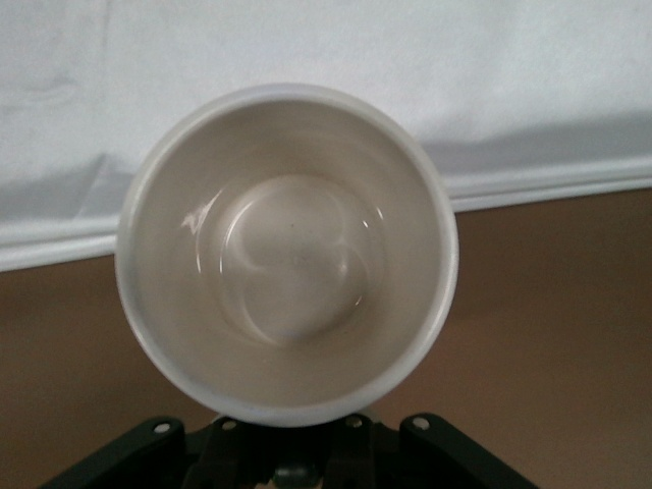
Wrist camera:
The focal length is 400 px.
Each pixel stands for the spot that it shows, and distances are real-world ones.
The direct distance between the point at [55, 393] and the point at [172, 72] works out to 9.4 inches.
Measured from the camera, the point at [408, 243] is 6.2 inches away.
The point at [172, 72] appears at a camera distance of 9.3 inches.
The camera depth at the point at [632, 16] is 8.9 inches.
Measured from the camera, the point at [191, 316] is 5.6 inches away.
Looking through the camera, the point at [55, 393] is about 11.1 inches away.
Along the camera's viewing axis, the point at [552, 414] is 11.0 inches out.
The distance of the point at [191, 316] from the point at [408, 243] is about 3.4 inches.
